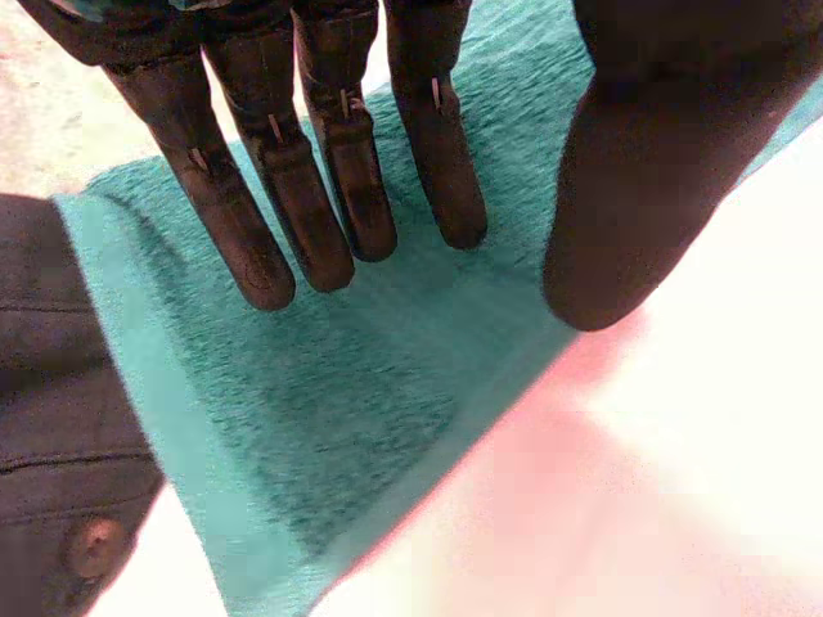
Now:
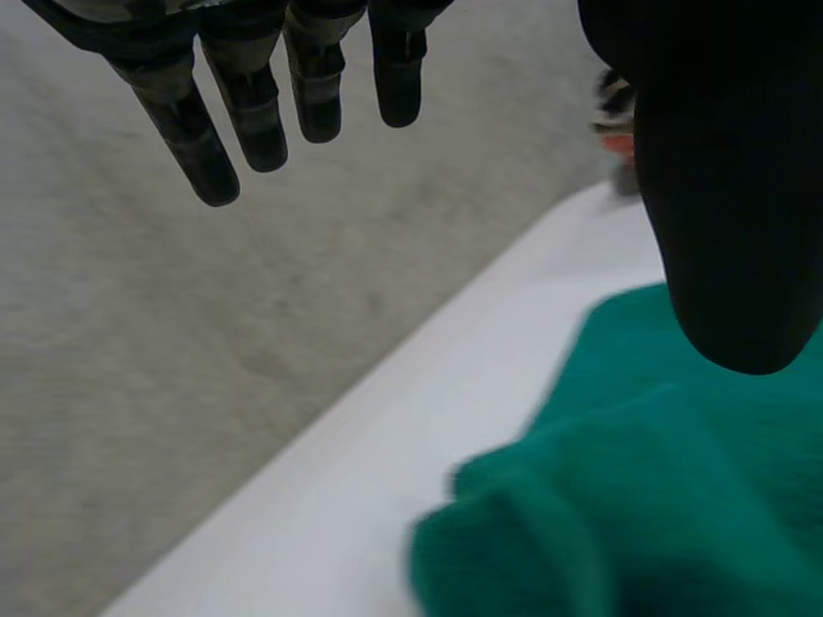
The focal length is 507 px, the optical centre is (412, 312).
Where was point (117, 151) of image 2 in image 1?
out of view
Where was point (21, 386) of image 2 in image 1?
out of view
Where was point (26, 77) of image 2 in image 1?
out of view
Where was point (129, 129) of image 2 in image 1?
out of view
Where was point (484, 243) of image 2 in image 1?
out of view
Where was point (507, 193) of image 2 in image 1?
out of view
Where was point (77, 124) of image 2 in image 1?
out of view
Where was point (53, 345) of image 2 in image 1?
out of view
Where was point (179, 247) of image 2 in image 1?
out of view
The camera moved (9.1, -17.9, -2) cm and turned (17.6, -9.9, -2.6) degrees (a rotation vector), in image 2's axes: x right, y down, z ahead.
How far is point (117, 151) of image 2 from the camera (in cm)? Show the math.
In image 1: out of view, so can't triangulate
Depth by eye ≈ 60.3 cm
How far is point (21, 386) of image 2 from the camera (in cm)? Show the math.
In image 1: out of view, so can't triangulate
Depth by eye ≈ 53.3 cm
